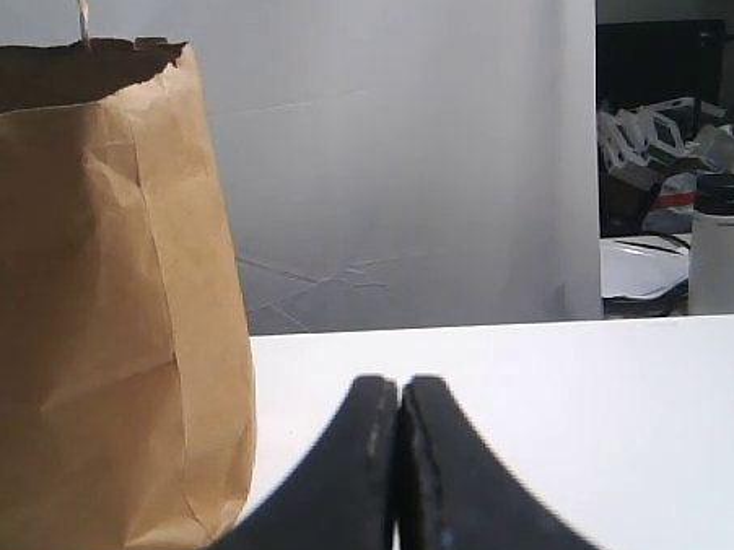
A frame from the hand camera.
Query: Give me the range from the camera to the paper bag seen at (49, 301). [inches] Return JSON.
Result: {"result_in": 14.6}
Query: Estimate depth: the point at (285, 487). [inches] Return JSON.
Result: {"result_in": 3.3}
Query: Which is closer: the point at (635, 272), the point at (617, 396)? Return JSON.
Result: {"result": "point at (617, 396)"}
